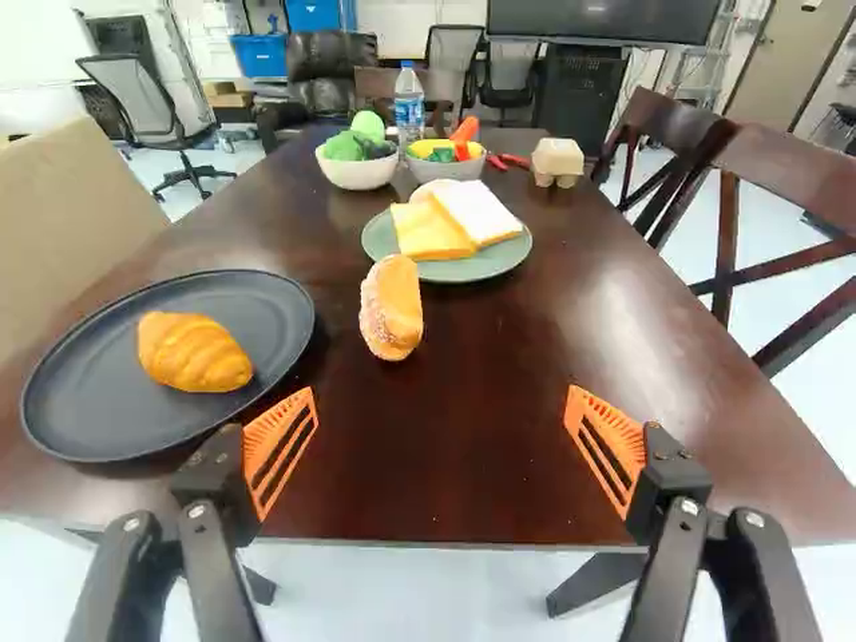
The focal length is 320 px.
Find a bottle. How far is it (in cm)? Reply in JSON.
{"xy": [408, 106], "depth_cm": 61.5}
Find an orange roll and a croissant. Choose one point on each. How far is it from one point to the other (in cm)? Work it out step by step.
Orange roll: at (392, 310), depth ≈ 29.5 cm
Croissant: at (195, 352), depth ≈ 25.1 cm
Difference across the image ≈ 15.3 cm
Depth difference = 29.5 - 25.1 = 4.4 cm
Distance = √(difference across the image² + depth difference²) = √(15.3² + 4.4²) = 15.9 cm
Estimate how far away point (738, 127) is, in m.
0.541
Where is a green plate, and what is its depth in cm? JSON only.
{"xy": [494, 261], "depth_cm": 44.8}
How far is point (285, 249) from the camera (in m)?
0.482
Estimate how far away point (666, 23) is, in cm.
225.5
